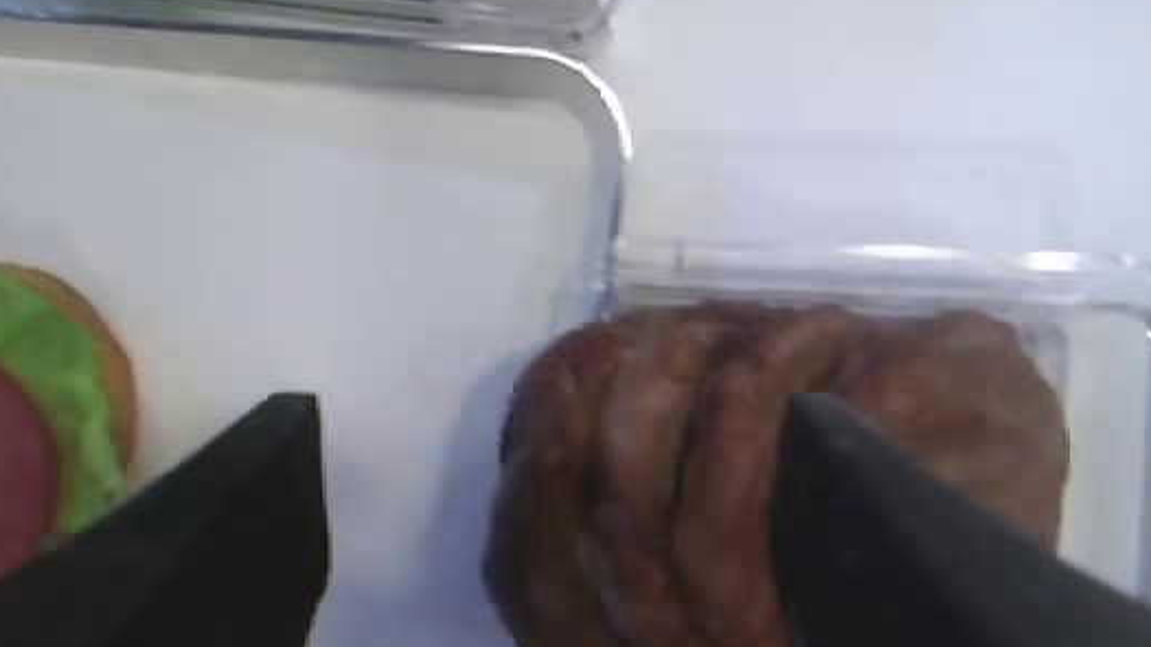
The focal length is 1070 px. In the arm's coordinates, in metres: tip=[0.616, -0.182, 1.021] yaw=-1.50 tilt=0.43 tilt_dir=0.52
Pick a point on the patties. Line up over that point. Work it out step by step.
Patties: pixel (724, 463)
Spot straight below the gripper: (648, 371)
Gap right in the picture: about 0.017 m
Gap up in the picture: about -0.018 m
Picture right, in the arm's axes = (cos(yaw), sin(yaw)) = (cos(-1.50), sin(-1.50)) = (0.071, -0.997)
Picture up, in the arm's axes = (-sin(yaw), cos(yaw)) = (0.997, 0.071)
Move = gap right * picture right + gap up * picture up = 0.017 * (0.071, -0.997) + (-0.018) * (0.997, 0.071) = (-0.017, -0.018) m
Goal = tip + move = (0.616, -0.182) + (-0.017, -0.018) = (0.599, -0.200) m
Distance to move = sqrt((-0.017)^2 + (-0.018)^2) = 0.025 m
Lined up before moving (within 0.02 m)? 0.025 >= 0.02, so no
